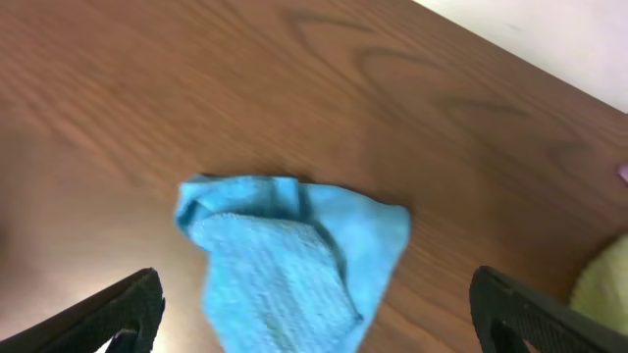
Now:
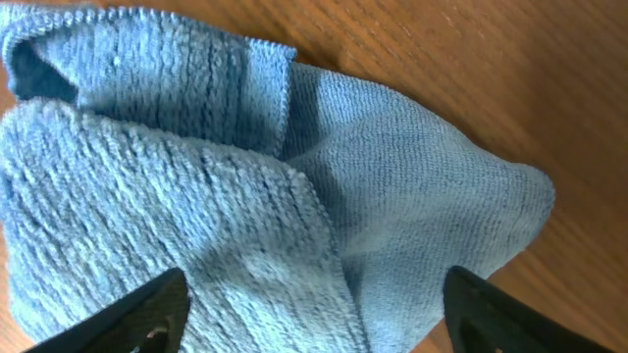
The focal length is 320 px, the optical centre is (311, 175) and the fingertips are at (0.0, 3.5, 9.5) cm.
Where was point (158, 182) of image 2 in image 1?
[264, 235]
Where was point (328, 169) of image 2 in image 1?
[320, 222]
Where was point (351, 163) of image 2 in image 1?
[329, 219]
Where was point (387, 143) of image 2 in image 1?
[341, 209]
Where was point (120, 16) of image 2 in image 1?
[231, 180]
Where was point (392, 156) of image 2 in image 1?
[344, 213]
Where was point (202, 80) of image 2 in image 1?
[259, 197]
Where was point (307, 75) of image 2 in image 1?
[302, 187]
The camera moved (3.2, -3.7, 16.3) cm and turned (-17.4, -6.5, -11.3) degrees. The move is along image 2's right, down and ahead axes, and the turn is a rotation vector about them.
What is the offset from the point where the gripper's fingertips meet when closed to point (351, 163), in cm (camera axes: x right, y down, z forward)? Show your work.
In image 1: (329, 219)
Lens distortion: small, but the parallax is too slight for a reliable depth
Depth ≈ 13.0 cm
Right of the camera = (x - centre x) * depth / focal length = (351 - 311) * 13.0 / 320 = 1.6 cm
Down from the camera = (y - centre y) * depth / focal length = (163 - 175) * 13.0 / 320 = -0.5 cm
Offset = (right, down, depth) - fingertips = (1.6, -0.5, 13.0) - (0.0, 3.5, 9.5) = (1.6, -4.0, 3.5) cm
Would closing now pinch that exact spot? no
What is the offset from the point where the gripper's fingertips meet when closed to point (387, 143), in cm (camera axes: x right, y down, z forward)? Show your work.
In image 1: (341, 209)
Lens distortion: small
Corrected for the turn = (341, 209) rotated by (17.4, 6.5, 11.3) degrees = (381, 120)
Disparity in y = 120 - 143 = -23 px
Pixels from centre = 120 - 175 = -55 px
Depth = (focal length * move down - pixels from centre * move ahead) / disparity = (320 * (-3.7) - (-55) * 16.3) / (-23) = (-1184 - (-896.5)) / (-23) = -287.5 / (-23) = 12.5 cm
Right of the camera = (x - centre x) * depth / focal length = (387 - 311) * 12.5 / 320 = 3.0 cm
Down from the camera = (y - centre y) * depth / focal length = (143 - 175) * 12.5 / 320 = -1.2 cm
Offset = (right, down, depth) - fingertips = (3.0, -1.2, 12.5) - (0.0, 3.5, 9.5) = (3.0, -4.7, 3.0) cm
Would closing now pinch that exact spot? no
